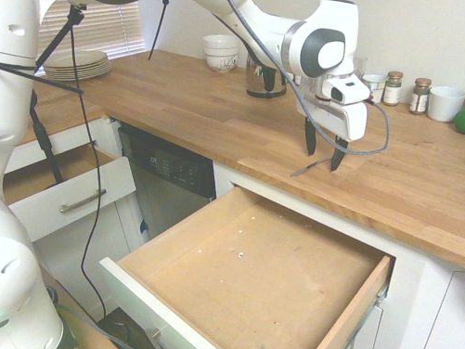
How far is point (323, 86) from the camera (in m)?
0.72
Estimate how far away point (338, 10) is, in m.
0.64
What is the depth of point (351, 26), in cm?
66.2
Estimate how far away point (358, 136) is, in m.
0.73
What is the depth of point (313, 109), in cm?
80.7
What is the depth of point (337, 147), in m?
0.78
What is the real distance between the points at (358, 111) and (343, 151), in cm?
11.5
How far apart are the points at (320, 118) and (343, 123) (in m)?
0.07
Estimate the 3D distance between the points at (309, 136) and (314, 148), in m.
0.03
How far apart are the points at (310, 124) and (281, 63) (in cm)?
21.7
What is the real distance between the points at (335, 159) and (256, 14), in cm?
33.9
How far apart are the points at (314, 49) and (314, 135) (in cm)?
27.5
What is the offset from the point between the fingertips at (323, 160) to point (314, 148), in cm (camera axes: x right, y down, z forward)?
-1.9, -3.0, 2.1
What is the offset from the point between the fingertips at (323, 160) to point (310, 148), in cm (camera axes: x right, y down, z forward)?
-2.9, -2.8, 1.6
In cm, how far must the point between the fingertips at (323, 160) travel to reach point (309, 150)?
4.4
